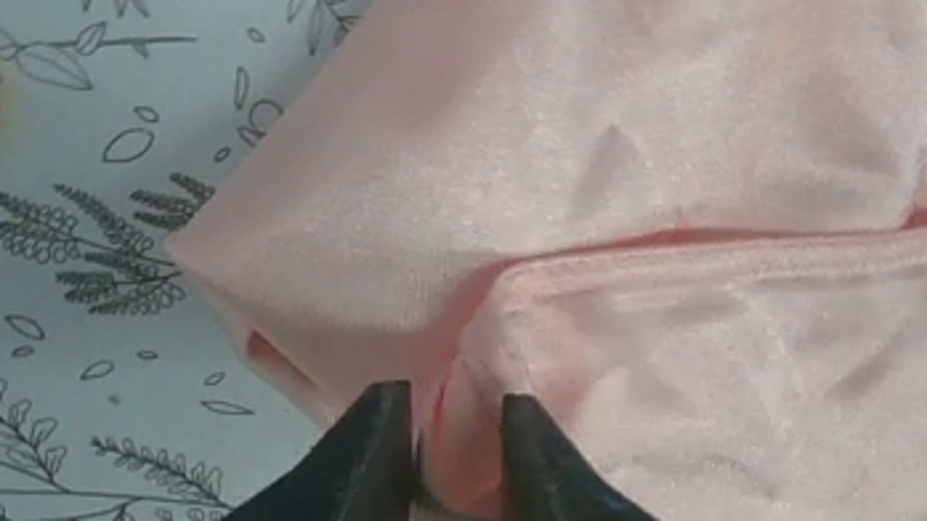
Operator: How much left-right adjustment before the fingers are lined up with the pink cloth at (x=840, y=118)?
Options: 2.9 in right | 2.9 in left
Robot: 2.9 in right
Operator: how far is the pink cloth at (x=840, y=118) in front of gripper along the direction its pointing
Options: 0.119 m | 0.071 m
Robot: 0.071 m
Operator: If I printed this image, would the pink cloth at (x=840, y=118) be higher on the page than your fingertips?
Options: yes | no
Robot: yes
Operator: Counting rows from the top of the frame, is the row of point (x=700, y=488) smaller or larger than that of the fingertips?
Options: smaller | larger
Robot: larger
